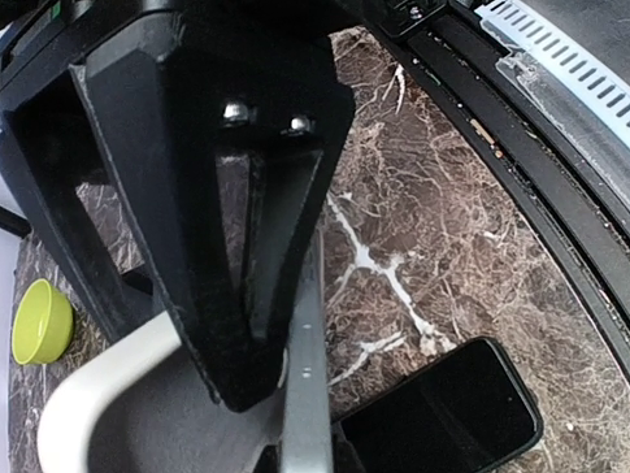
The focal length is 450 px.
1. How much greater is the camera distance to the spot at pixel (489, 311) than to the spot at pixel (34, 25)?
180mm
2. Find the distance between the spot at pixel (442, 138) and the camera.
330mm
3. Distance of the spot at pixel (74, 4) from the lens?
70mm
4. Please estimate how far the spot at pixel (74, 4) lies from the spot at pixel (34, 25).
23mm
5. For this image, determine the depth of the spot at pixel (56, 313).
463mm
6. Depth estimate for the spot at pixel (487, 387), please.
230mm
